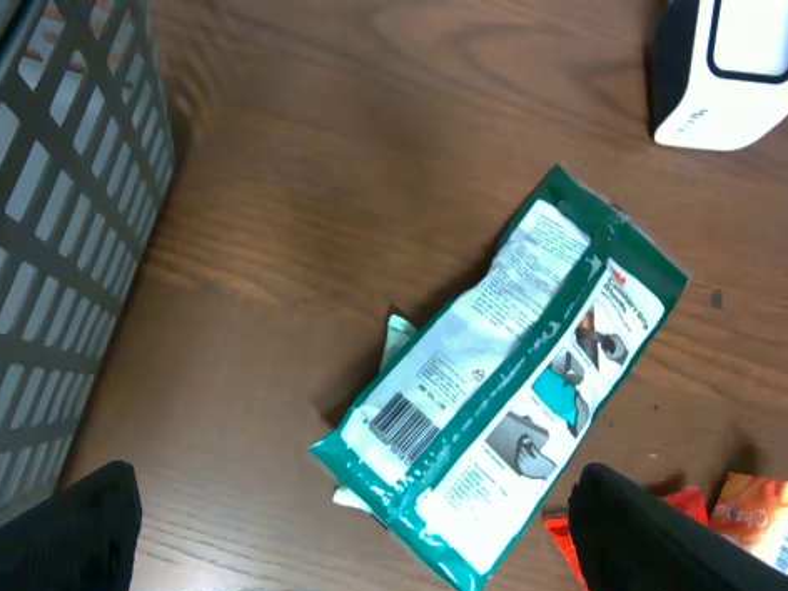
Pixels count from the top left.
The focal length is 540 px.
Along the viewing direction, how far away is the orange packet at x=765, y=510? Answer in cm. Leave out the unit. 35.0
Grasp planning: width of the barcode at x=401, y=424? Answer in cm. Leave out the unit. 3.6
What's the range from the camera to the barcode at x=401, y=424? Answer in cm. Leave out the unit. 33.9
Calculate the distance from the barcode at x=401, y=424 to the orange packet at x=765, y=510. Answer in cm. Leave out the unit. 24.7
